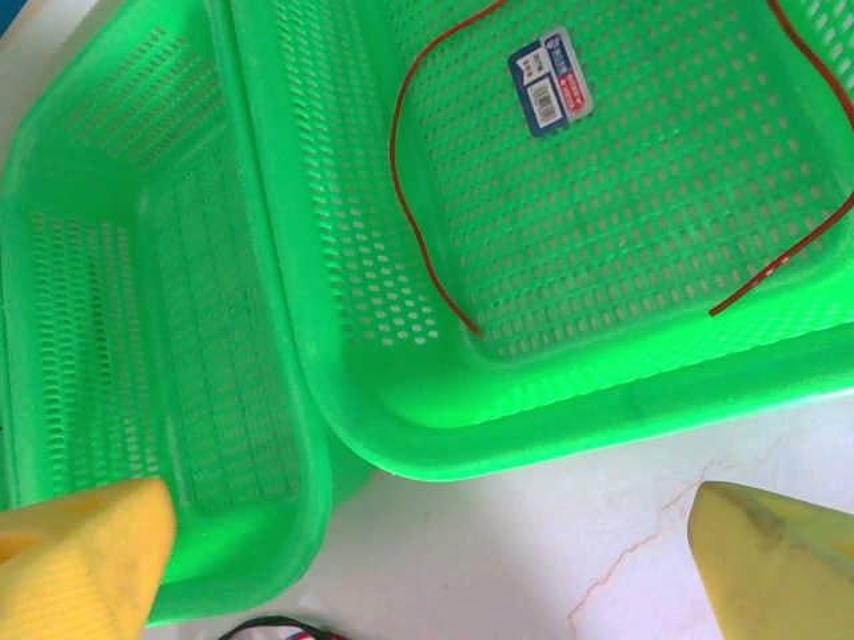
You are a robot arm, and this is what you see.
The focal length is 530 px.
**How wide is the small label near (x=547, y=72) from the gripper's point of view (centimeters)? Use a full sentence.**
From the image, the width of the small label near (x=547, y=72) is estimated at 3.4cm.

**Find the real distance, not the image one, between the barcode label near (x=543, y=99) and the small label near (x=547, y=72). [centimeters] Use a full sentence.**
distance from the barcode label near (x=543, y=99) to the small label near (x=547, y=72) is roughly 1.5cm

